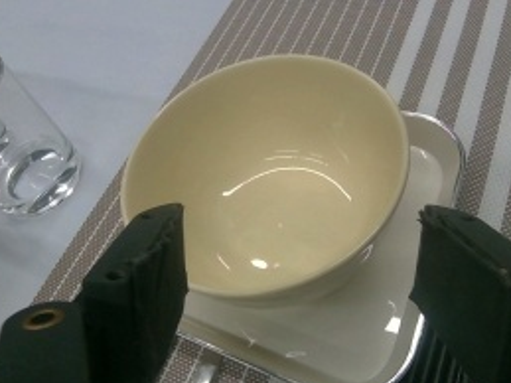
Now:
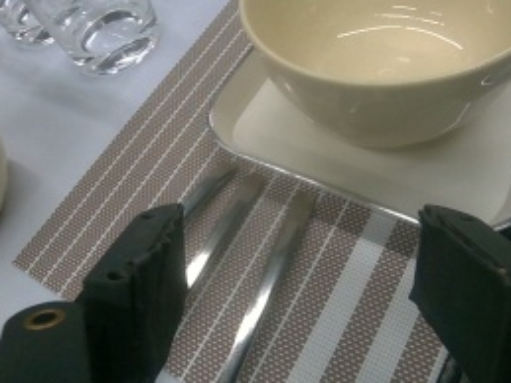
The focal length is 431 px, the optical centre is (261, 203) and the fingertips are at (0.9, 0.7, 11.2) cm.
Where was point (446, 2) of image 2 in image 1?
[325, 146]
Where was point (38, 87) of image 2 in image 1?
out of view
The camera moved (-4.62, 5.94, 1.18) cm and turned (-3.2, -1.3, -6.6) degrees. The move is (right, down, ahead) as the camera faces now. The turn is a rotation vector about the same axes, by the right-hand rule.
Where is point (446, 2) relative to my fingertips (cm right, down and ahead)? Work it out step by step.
Match in image 1: (325, 146)
Lens distortion: small
Corrected for the turn = (325, 146) rotated by (3.2, 1.3, 6.6) degrees = (343, 130)
Shift in y = 130 - 2 = 128 px
Pixels from centre = 130 - 203 = -73 px
Depth = (focal length * move down - pixels from centre * move ahead) / shift = (431 * 5.94 - (-73) * 1.18) / 128 = (2560.14 - (-86.14)) / 128 = 2646.28 / 128 = 20.7 cm
Right of the camera = (x - centre x) * depth / focal length = (446 - 261) * 20.7 / 431 = 8.9 cm
Down from the camera = (y - centre y) * depth / focal length = (2 - 203) * 20.7 / 431 = -9.7 cm
From the fingertips = (right, down, depth) - fingertips = (8.9, -9.7, 20.7) - (0.9, 0.7, 11.2) = (8.0, -10.4, 9.5) cm
Would the fingertips close on that exact spot? no
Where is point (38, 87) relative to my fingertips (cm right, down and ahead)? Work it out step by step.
Match in image 1: out of view, so can't triangulate
Estimated depth ~ 28.8 cm
Right of the camera ~ -15.1 cm
Down from the camera ~ -7.8 cm
From the fingertips = (right, down, depth) - fingertips = (-15.1, -7.8, 28.8) - (0.9, 0.7, 11.2) = (-16.0, -8.5, 17.6) cm
Would the fingertips close on that exact spot? no
